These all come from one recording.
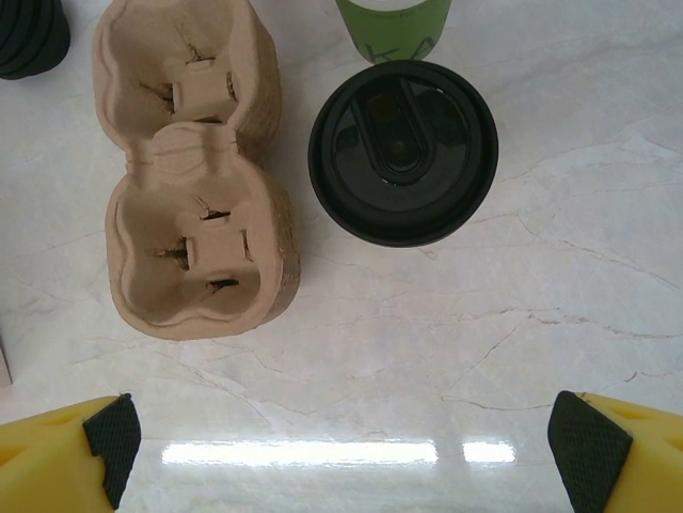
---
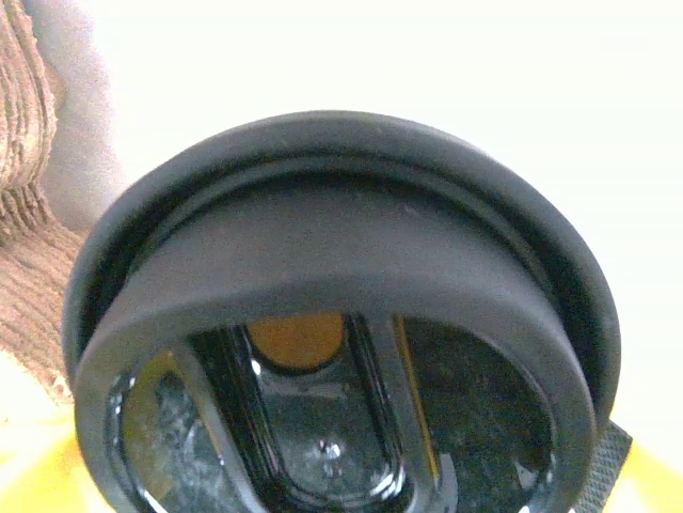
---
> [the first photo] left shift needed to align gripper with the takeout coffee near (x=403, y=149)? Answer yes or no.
no
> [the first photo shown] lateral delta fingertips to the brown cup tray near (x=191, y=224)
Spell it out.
left: ten centimetres
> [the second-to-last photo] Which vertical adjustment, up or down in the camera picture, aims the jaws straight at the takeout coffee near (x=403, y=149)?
up
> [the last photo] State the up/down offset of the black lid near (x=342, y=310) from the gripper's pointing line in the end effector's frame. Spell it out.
up: five centimetres
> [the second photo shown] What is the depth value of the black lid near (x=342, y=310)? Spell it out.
five centimetres
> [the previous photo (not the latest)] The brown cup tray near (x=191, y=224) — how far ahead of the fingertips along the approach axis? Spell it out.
nineteen centimetres
